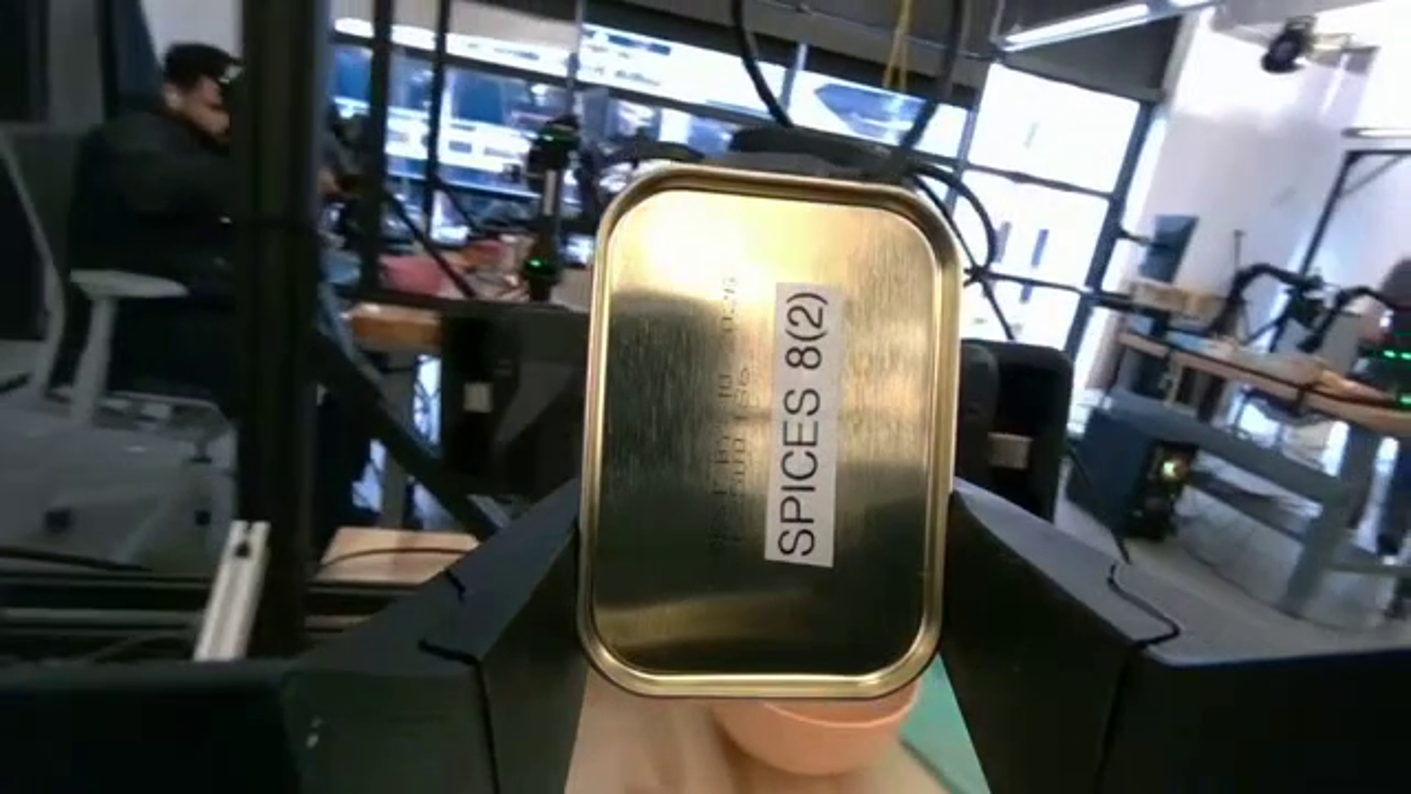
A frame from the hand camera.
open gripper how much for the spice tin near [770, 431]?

about 0.046 m

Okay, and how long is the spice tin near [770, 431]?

about 0.065 m

